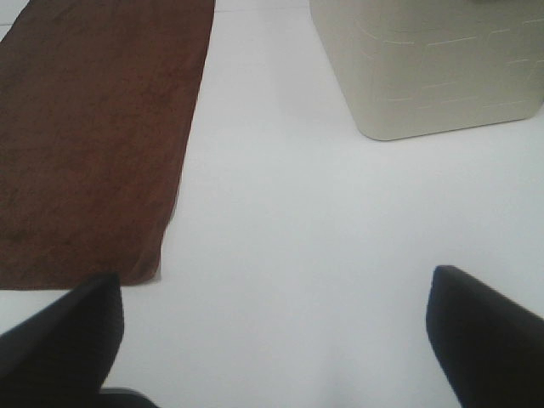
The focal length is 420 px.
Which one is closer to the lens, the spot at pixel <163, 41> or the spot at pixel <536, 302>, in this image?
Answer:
the spot at pixel <536, 302>
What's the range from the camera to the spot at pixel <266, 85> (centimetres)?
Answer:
56.8 centimeters
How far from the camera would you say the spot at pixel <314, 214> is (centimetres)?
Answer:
43.0 centimeters
